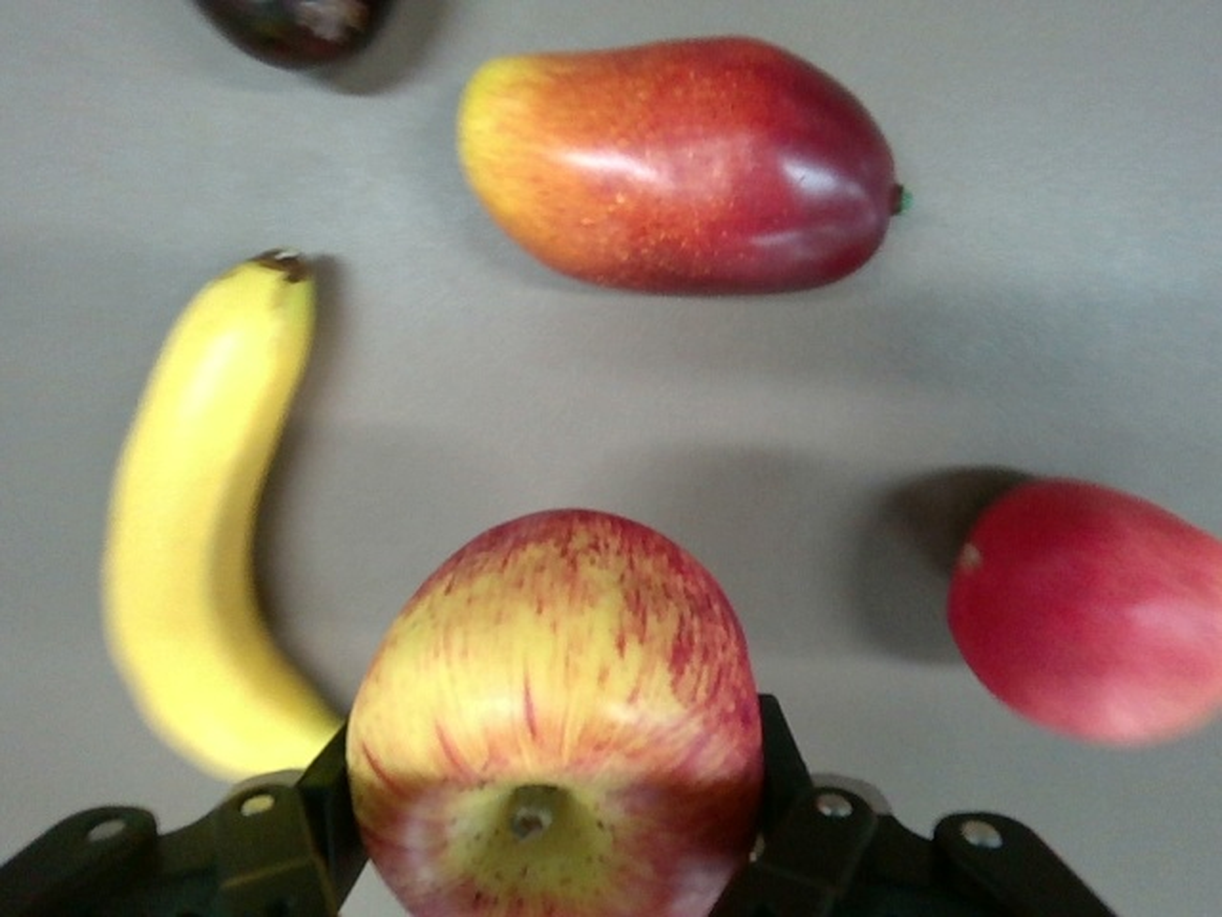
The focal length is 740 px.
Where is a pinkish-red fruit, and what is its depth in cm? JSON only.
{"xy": [1083, 587], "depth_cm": 19.8}
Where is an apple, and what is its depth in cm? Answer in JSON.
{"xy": [558, 744], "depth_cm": 10.5}
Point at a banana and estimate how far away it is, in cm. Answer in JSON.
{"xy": [214, 686], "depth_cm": 25.0}
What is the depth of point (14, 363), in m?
0.26
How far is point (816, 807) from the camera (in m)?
0.11
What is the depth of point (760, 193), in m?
0.18
